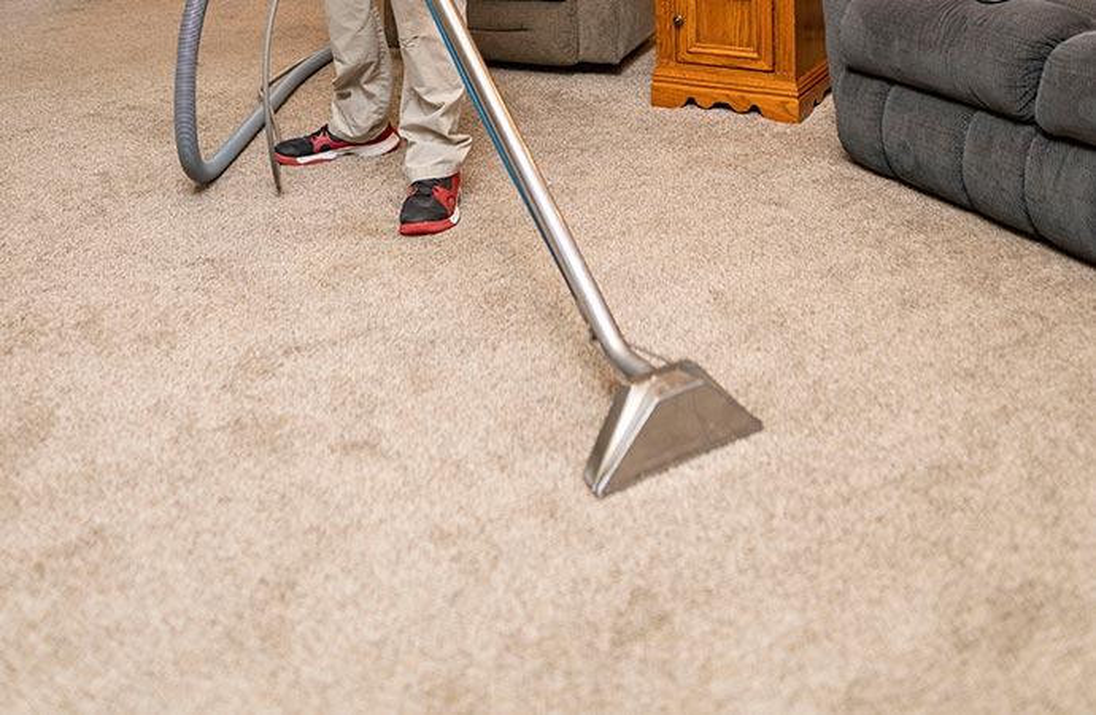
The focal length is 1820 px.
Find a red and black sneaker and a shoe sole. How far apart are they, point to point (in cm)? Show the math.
Red and black sneaker: at (332, 146), depth ≈ 418.6 cm
Shoe sole: at (339, 153), depth ≈ 418.8 cm
Offset in the image plane ≈ 2.0 cm
Depth offset = 418.8 − 418.6 = 0.2 cm
Straight-line distance = √(offset in the image plane² + depth offset²) = √(2.0² + 0.2²) = 2.0 cm
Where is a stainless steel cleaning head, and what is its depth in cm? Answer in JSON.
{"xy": [663, 425], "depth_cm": 292.9}
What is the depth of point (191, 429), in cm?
313.3
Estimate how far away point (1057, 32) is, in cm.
336.1
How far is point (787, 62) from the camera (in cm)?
425.3
